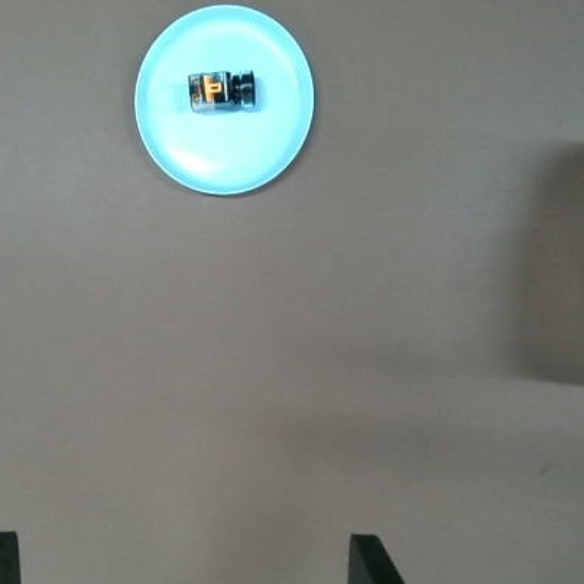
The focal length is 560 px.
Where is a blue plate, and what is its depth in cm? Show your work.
Pixel: (226, 152)
Opposite edges: (135, 100), (312, 100)
Apparent span = 312 − 135 = 177 px
Real span ≈ 18.4 cm
Distance = focal length × real span ÷ apparent span = 560 × 18.4 ÷ 177 = 58.2 cm
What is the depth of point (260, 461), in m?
0.669
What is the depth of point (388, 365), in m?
0.638
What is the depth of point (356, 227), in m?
0.611
